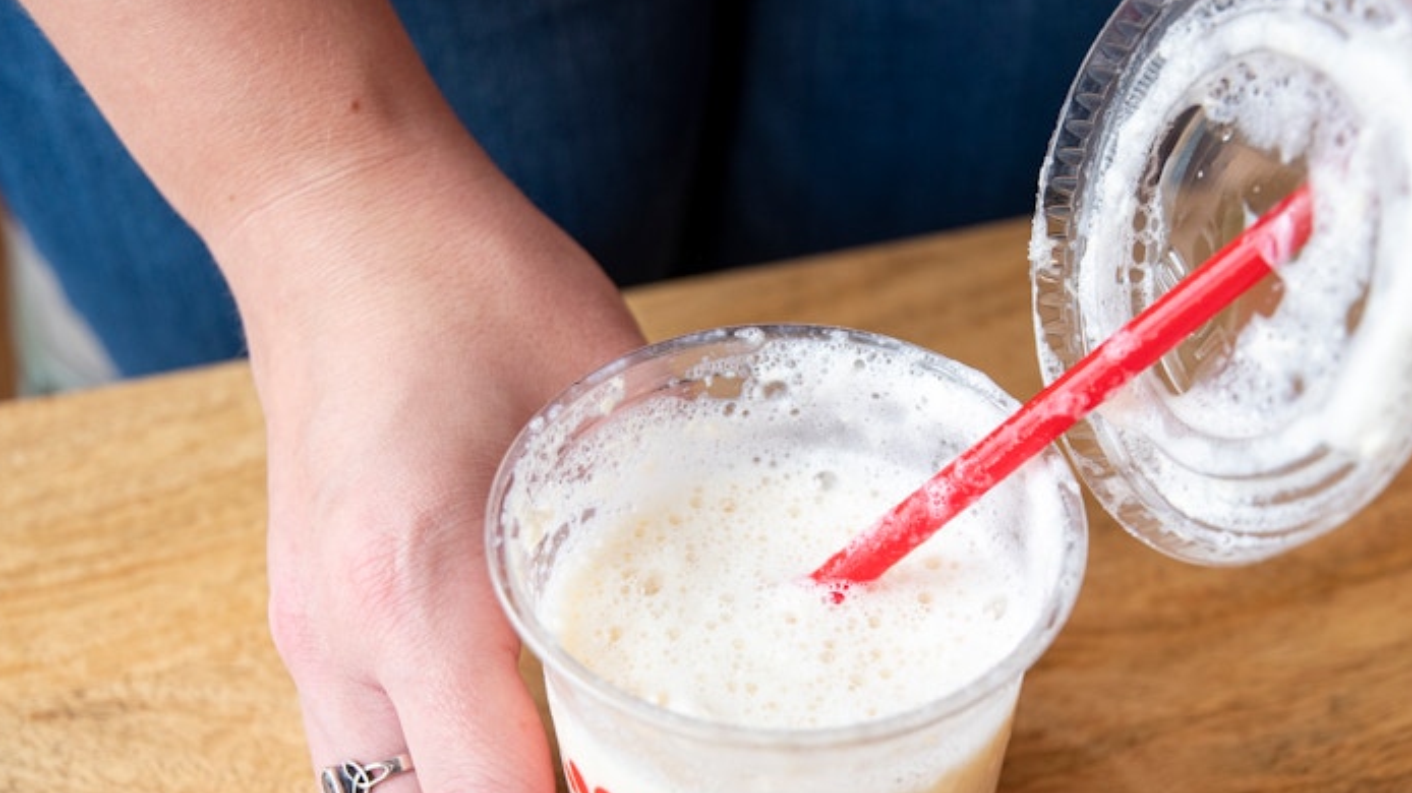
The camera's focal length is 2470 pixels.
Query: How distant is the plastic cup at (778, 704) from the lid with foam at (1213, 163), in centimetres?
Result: 11.6
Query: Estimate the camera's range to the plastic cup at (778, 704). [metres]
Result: 0.407
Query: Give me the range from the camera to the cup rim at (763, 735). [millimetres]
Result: 368
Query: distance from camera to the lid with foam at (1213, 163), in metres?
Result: 0.412
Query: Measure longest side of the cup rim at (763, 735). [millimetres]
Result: 94
